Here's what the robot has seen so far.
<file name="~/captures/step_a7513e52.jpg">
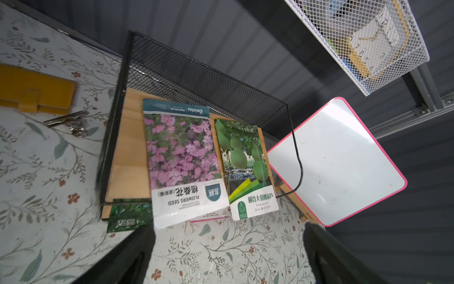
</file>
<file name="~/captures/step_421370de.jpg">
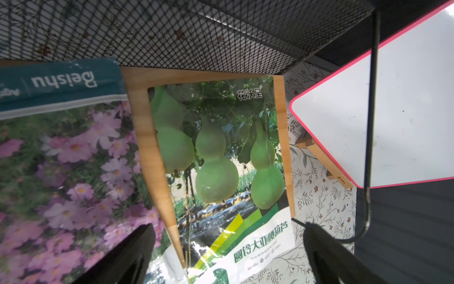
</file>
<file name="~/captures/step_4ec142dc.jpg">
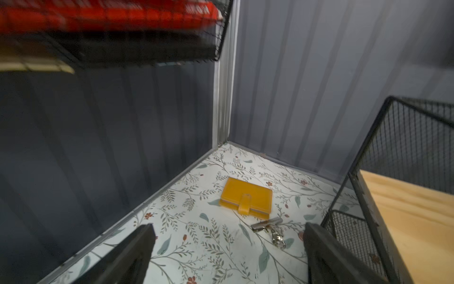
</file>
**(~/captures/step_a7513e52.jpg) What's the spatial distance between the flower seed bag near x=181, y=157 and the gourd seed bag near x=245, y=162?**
Just about 0.131 m.

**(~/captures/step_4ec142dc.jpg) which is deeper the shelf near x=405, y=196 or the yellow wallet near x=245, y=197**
The yellow wallet is the farther one.

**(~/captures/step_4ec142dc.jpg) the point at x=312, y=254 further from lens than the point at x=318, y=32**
no

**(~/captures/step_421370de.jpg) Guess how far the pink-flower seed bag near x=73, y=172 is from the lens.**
0.092 m.

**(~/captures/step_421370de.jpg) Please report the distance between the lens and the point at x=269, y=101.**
It's about 0.165 m away.

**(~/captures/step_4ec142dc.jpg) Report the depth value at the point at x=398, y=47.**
About 0.297 m from the camera.

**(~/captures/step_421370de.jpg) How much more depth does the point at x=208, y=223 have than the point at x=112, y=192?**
About 0.037 m further away.

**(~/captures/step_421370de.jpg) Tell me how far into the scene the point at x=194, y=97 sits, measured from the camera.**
Maybe 0.131 m.

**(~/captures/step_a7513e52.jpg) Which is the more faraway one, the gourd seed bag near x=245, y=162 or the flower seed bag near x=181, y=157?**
That's the gourd seed bag.

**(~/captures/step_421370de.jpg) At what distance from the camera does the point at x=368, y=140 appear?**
I'd estimate 0.114 m.

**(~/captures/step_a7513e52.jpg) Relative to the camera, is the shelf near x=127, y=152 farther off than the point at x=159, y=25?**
no

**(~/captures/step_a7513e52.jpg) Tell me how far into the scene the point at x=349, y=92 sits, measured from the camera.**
Its depth is about 0.535 m.

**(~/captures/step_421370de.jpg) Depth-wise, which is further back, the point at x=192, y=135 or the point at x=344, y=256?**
I think the point at x=192, y=135.

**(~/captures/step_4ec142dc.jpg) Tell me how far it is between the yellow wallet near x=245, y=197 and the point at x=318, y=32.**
roughly 0.374 m

